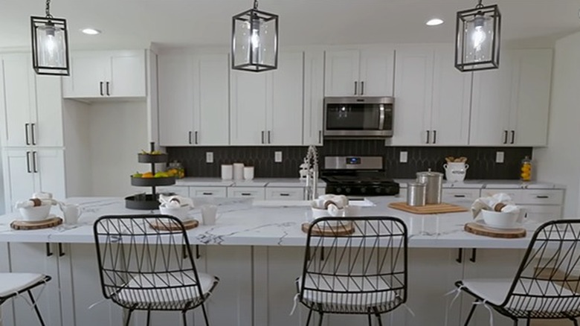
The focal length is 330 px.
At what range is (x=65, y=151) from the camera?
3.72 meters

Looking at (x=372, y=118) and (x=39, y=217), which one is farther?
(x=372, y=118)

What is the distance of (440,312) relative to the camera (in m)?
1.90

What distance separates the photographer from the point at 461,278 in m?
1.87

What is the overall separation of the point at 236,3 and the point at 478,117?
9.35 feet

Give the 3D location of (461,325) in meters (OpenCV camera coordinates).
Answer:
(0.99, 0.94, 1.92)

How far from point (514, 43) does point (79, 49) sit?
4.73 meters

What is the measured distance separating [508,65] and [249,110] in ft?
9.52

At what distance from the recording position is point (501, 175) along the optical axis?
159 inches

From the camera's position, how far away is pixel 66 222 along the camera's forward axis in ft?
5.83

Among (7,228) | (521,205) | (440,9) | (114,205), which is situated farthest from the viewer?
(521,205)

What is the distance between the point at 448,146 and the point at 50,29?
391cm

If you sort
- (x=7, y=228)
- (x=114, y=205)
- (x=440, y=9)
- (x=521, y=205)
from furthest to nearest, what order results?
(x=521, y=205) > (x=440, y=9) > (x=114, y=205) > (x=7, y=228)

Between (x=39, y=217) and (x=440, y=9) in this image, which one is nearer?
(x=39, y=217)

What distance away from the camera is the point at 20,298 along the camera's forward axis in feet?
6.37

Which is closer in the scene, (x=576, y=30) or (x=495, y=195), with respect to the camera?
(x=495, y=195)

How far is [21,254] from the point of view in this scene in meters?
1.91

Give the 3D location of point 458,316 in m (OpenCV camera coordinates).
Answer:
(0.97, 0.88, 1.91)

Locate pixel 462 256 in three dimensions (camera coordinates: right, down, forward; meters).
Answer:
(0.96, 0.52, 1.85)

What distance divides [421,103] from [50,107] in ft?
13.5

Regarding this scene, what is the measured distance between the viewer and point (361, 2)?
8.47 feet

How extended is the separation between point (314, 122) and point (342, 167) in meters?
0.70

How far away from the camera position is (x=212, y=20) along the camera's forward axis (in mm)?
2957
